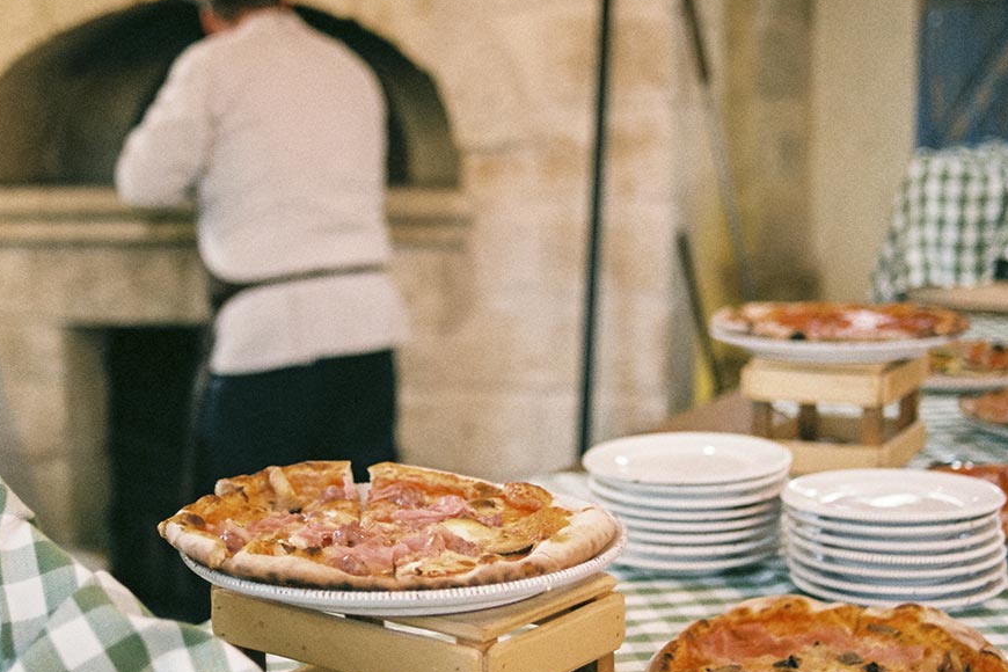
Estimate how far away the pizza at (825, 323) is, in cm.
198.9
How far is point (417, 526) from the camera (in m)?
1.108
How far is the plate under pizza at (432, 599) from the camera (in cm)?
99.5
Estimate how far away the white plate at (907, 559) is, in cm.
147.6
